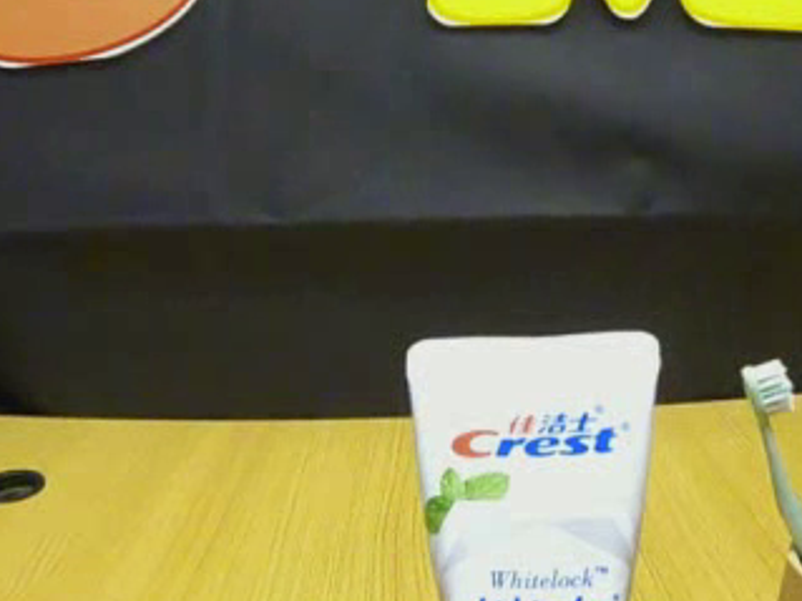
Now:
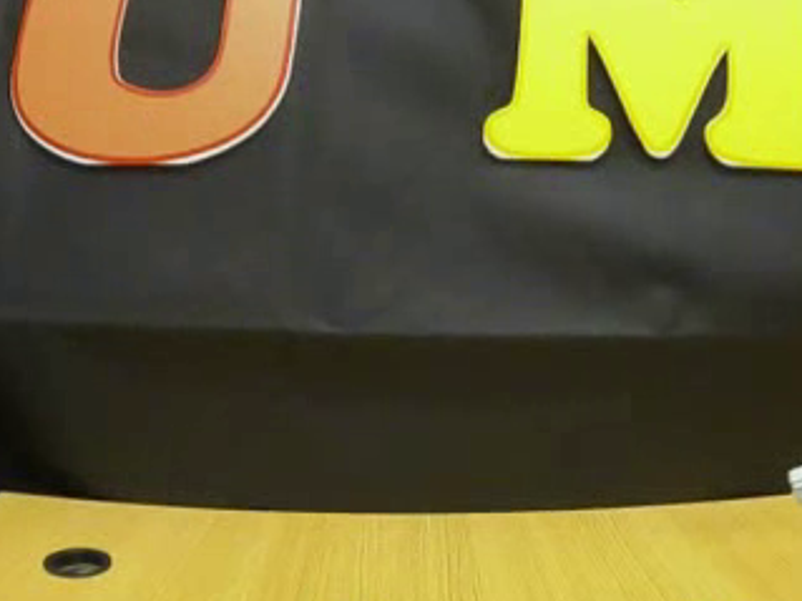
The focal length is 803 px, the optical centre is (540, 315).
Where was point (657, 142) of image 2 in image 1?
[624, 1]
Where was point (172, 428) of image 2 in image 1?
[114, 337]
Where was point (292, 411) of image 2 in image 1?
[235, 312]
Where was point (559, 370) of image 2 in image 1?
[521, 258]
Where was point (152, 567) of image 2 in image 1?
[83, 487]
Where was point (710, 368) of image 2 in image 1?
[693, 253]
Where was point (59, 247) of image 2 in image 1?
out of view
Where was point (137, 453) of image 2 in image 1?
[80, 365]
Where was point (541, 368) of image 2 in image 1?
[501, 255]
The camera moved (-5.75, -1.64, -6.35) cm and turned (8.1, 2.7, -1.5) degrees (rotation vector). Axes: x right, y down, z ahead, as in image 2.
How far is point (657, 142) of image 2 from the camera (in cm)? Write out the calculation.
Same point in image 1: (624, 1)
Lens distortion: too large to triangulate
Estimated depth ≈ 66.4 cm
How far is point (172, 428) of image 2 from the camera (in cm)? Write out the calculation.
Same point in image 1: (114, 337)
Lens distortion: too large to triangulate
Estimated depth ≈ 59.8 cm
